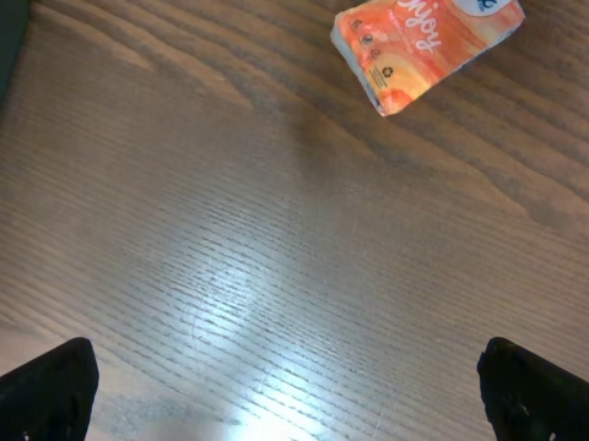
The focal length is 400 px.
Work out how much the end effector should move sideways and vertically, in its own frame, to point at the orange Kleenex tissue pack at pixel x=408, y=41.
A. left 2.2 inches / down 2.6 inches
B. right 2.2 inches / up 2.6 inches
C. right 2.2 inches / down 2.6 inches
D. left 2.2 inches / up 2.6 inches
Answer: B
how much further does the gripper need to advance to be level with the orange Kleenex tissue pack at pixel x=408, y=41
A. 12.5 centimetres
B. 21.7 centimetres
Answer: A
